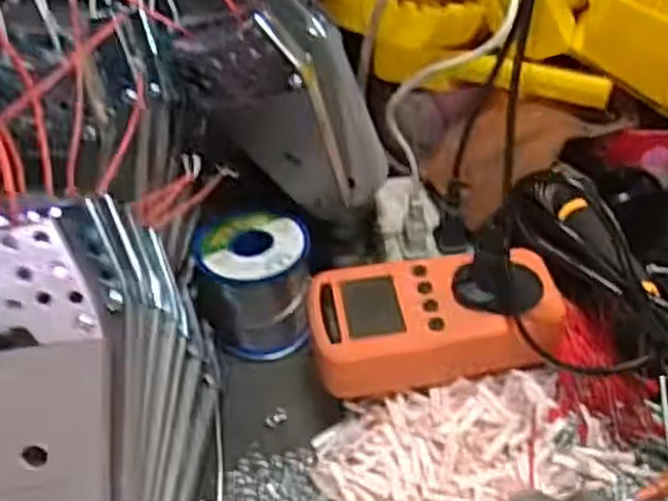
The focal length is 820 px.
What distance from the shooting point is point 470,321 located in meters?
0.408

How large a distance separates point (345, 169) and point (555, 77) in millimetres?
143

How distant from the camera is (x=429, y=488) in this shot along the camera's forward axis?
1.275 ft

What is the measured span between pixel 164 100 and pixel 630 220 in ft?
0.921

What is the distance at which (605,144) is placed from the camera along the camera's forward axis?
0.506 meters

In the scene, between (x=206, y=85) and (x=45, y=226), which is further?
(x=206, y=85)

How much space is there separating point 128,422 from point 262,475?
0.115 m

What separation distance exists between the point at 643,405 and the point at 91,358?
0.272 metres

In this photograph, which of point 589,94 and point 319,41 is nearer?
point 319,41

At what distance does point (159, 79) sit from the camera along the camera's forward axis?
1.385ft

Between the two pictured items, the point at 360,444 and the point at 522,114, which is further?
the point at 522,114

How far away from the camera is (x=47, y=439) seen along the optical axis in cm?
29.4

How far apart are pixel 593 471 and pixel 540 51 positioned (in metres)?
0.254

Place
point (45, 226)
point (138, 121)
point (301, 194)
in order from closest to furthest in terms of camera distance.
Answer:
point (45, 226)
point (138, 121)
point (301, 194)

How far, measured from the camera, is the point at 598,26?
474 mm

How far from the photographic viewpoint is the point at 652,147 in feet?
1.662

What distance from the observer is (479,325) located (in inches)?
15.98

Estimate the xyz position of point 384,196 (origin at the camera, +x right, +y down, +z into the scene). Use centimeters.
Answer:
(3.3, -3.6, 54.4)

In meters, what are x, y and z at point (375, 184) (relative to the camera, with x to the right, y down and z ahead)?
(0.025, -0.040, 0.501)

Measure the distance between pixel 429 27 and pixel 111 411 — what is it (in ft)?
0.947

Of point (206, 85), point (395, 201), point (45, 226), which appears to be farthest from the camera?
point (395, 201)

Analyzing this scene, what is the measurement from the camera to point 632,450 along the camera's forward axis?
395 mm

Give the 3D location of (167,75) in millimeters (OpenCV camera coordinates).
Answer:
(-84, -89, 427)
